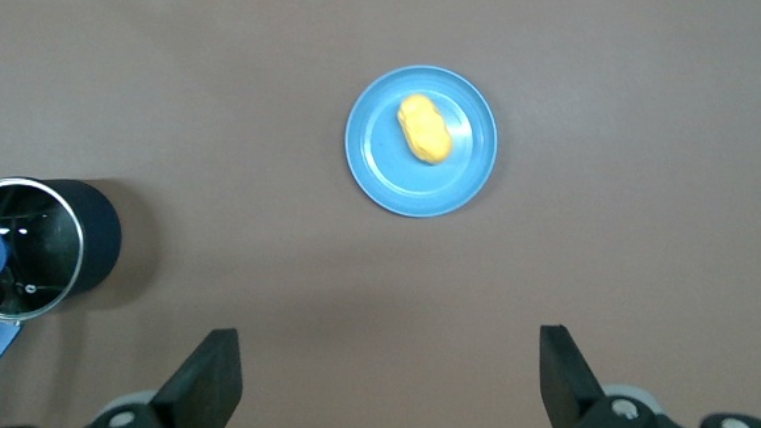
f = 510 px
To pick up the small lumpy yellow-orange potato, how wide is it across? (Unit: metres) ~0.053 meters.
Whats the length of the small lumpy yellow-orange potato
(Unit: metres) ~0.091 meters.
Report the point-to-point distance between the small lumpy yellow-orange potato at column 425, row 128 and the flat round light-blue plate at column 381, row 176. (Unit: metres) ~0.095 meters.
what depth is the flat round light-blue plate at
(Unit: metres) ~0.675 meters.
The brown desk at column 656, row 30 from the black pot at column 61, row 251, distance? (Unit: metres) ~0.844 meters.
